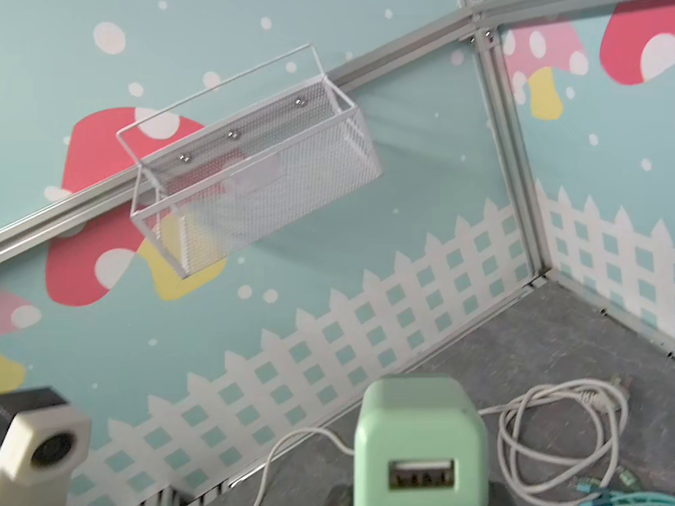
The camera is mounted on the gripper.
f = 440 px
> What is the distance between the camera and pixel 664,250?
A) 24 cm
B) 6 cm
C) 48 cm
D) 12 cm
C) 48 cm
> What's the depth of pixel 102,342 in this frame?
A) 68 cm
B) 39 cm
C) 22 cm
D) 118 cm
A) 68 cm
> does pixel 176,54 sit further than 30 cm away from the lens
A) No
B) Yes
B) Yes
> Please report the distance between the lens and pixel 332,102.
A) 103 cm
B) 60 cm
C) 176 cm
D) 301 cm
B) 60 cm
> What's the depth of pixel 308,414 in this frame?
A) 457 cm
B) 142 cm
C) 79 cm
D) 255 cm
C) 79 cm
> Along the viewing direction, how far away is pixel 547,382?
A) 36 cm
B) 15 cm
C) 23 cm
D) 55 cm
D) 55 cm
> Find the depth of pixel 110,165.
A) 28 cm
B) 61 cm
B) 61 cm
